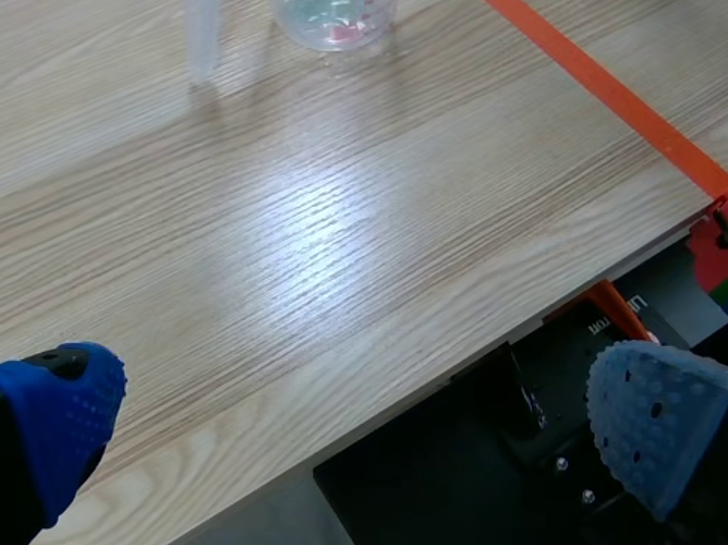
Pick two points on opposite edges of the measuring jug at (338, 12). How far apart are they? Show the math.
Physical size ≈ 7.0 cm
Edges: (274, 12), (394, 12)
Apparent size = 394 − 274 = 120 px
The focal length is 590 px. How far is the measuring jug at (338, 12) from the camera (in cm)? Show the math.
Distance from the camera = focal length × physical size ÷ apparent size = 590 × 7.0 ÷ 120 = 34.4 cm
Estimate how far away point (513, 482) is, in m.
0.466
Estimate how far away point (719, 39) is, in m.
0.351
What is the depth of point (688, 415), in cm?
9.5
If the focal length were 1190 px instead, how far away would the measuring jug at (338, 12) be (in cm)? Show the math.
Distance from the camera = focal length × physical size ÷ apparent size = 1190 × 7.0 ÷ 120 = 69.4 cm
